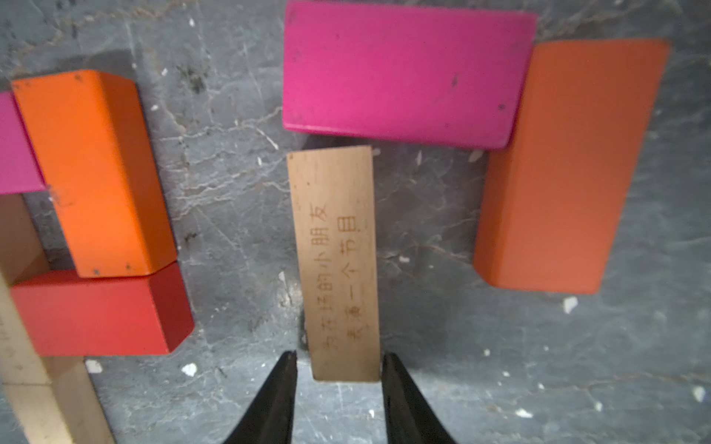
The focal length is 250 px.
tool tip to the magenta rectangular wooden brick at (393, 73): 93 mm
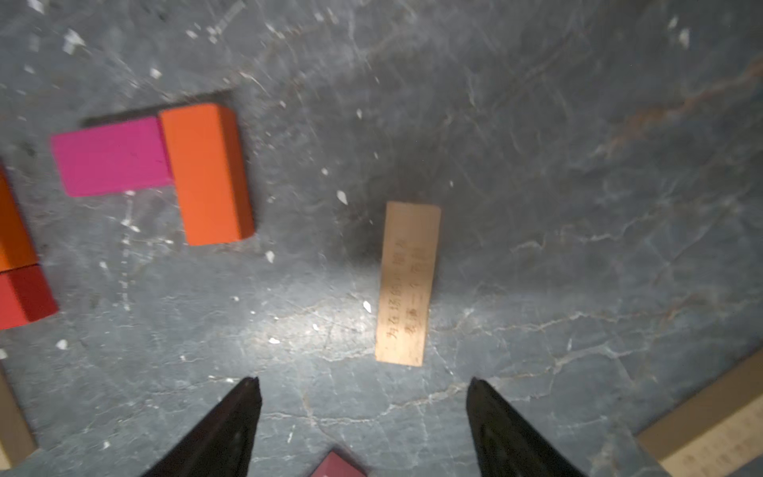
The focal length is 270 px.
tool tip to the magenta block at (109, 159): 160 mm
